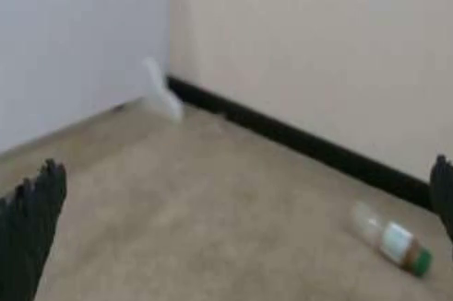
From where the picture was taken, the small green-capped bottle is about 866 mm away.
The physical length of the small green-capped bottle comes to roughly 188 mm.
